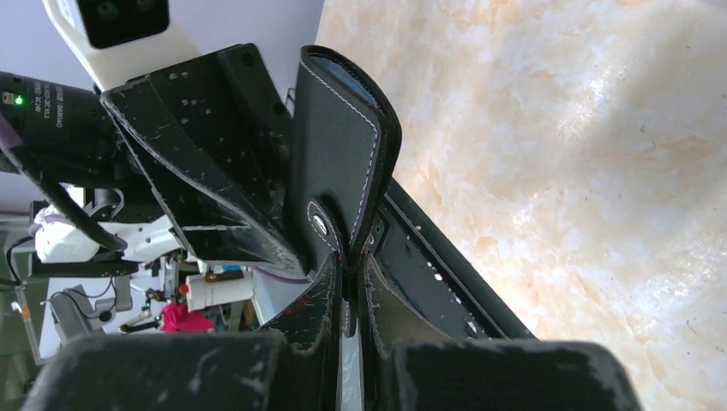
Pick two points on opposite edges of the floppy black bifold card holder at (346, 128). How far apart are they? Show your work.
True size ≈ 6.6 cm
Opposite edges: (334, 250), (353, 63)
Size in the image = √((353 - 334)² + (250 - 63)²) = 188 px
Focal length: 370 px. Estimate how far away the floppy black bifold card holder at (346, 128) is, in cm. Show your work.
Depth = focal length · true size / size in the image = 370 · 6.6 / 188 = 13.0 cm
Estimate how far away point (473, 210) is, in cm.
36.4
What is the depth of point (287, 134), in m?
0.201
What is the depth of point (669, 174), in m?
0.229
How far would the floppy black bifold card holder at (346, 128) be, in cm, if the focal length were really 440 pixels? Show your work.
Depth = focal length · true size / size in the image = 440 · 6.6 / 188 = 15.4 cm
